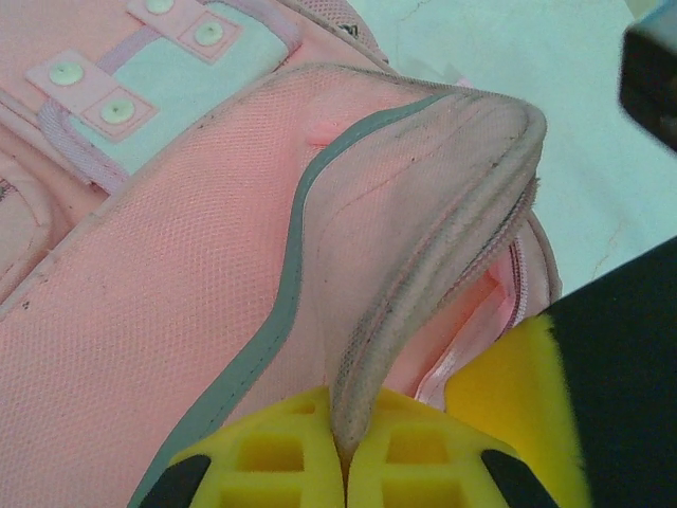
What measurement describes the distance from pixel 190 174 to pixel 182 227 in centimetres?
2.0

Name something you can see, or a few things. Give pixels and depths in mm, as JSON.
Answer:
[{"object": "backpack", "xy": [159, 286], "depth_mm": 142}]

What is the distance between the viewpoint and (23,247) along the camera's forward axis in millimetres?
162

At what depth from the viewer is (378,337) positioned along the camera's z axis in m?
0.071

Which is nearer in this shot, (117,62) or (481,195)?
(481,195)

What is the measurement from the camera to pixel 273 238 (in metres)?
0.152

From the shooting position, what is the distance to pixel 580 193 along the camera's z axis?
0.366 m

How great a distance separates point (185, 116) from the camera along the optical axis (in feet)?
0.611

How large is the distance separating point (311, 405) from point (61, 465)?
0.097 metres

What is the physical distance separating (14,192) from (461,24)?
1.245 ft

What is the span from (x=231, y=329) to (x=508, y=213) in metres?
0.102

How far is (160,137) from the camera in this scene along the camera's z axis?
0.595 ft

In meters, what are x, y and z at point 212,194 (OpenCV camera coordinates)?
(-0.046, -0.021, 0.151)

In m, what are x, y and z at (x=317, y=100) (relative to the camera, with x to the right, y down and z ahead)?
(-0.009, -0.061, 0.168)

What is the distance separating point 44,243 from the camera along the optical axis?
0.535ft

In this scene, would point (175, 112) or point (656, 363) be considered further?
point (175, 112)

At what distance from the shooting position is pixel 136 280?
14.1 cm
